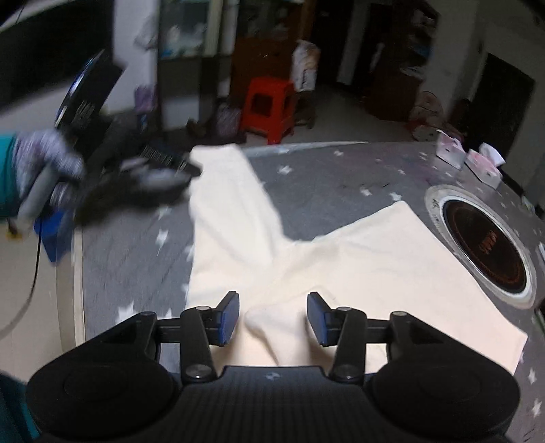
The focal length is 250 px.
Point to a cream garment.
(357, 272)
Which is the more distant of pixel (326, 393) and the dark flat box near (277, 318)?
Not in this picture
